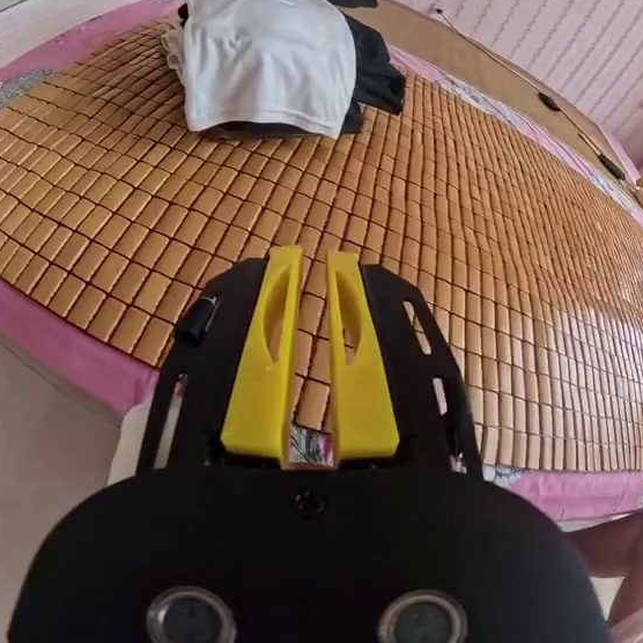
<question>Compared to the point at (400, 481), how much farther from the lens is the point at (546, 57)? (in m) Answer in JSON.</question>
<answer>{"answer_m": 1.168}</answer>
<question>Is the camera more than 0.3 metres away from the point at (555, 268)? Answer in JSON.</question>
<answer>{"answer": true}</answer>
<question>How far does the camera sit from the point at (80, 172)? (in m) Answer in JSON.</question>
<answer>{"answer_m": 0.267}</answer>
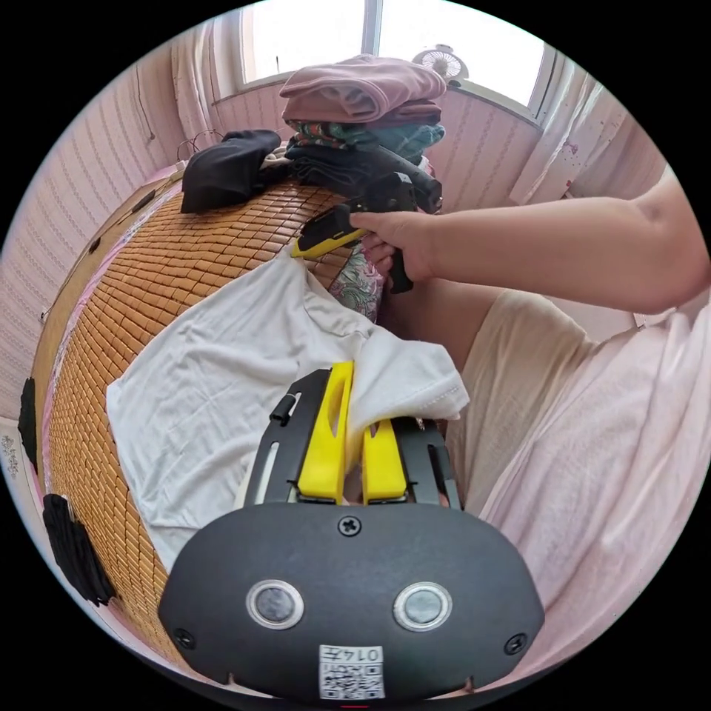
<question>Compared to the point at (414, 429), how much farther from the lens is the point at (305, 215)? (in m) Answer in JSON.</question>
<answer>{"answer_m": 0.311}</answer>
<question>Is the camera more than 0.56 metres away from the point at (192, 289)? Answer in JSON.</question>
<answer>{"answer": false}</answer>
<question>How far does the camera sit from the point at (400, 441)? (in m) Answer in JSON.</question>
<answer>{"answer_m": 0.076}</answer>
